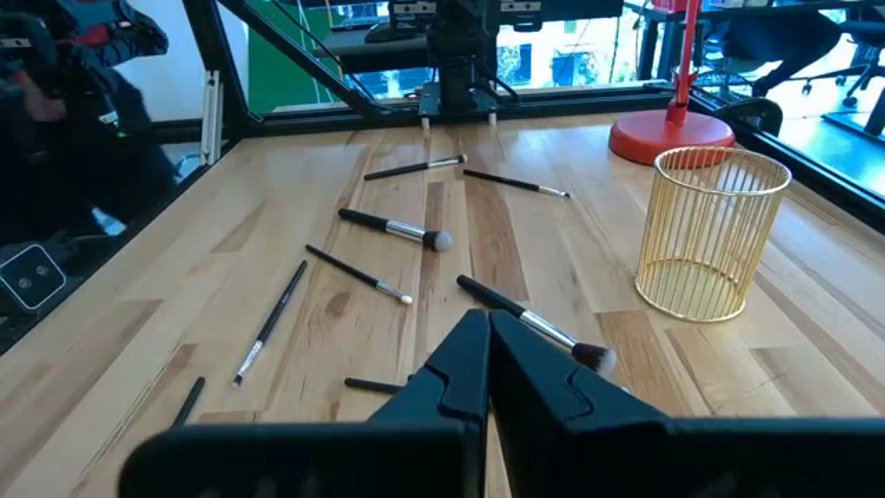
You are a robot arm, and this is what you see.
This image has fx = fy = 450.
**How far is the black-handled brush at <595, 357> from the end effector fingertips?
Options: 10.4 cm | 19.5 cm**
19.5 cm

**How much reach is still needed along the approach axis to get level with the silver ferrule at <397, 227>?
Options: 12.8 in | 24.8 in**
12.8 in

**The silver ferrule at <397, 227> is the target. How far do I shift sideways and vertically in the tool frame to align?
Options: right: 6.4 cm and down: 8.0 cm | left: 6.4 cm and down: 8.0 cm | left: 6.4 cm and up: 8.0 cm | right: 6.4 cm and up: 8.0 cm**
left: 6.4 cm and down: 8.0 cm

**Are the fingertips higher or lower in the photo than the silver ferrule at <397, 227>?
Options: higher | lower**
lower

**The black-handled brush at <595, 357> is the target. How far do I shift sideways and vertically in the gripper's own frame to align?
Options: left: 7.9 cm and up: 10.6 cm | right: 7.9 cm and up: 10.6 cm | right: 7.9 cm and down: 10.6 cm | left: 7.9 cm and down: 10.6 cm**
right: 7.9 cm and down: 10.6 cm

